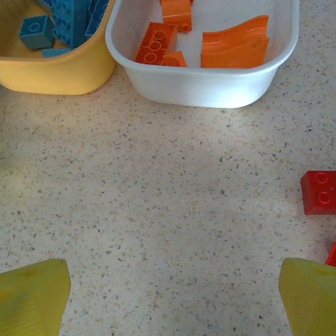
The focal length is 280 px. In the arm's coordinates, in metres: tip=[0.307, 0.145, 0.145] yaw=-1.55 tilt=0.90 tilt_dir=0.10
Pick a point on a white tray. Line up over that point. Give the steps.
White tray: pixel (204, 87)
Where the gripper would land: (192, 287)
Gap right in the image ≈ 0.019 m
Gap up in the image ≈ 0.154 m
Image right, in the arm's axes = (cos(yaw), sin(yaw)) = (cos(-1.55), sin(-1.55)) = (0.021, -1.000)
Image up, in the arm's axes = (-sin(yaw), cos(yaw)) = (1.000, 0.021)
Move = gap right · image right + gap up · image up = 0.019 · (0.021, -1.000) + 0.154 · (1.000, 0.021) = (0.154, -0.016) m
Target = tip + move = (0.307, 0.145) + (0.154, -0.016) = (0.461, 0.129) m
Length of the move = √(0.154² + (-0.016)²) = 0.155 m
Lined up before moving (within 0.02 m)? 0.155 ≥ 0.02, so no
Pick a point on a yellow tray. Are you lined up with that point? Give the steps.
Yellow tray: pixel (36, 73)
Where the gripper would land: (192, 287)
Gap right in the image ≈ -0.136 m
Gap up in the image ≈ 0.186 m
Image right, in the arm's axes = (cos(yaw), sin(yaw)) = (cos(-1.55), sin(-1.55)) = (0.021, -1.000)
Image up, in the arm's axes = (-sin(yaw), cos(yaw)) = (1.000, 0.021)
Move = gap right · image right + gap up · image up = -0.136 · (0.021, -1.000) + 0.186 · (1.000, 0.021) = (0.183, 0.140) m
Target = tip + move = (0.307, 0.145) + (0.183, 0.140) = (0.490, 0.285) m
Length of the move = √(0.183² + 0.140²) = 0.230 m
Lined up (within 0.02 m)? 0.230 ≥ 0.02, so no
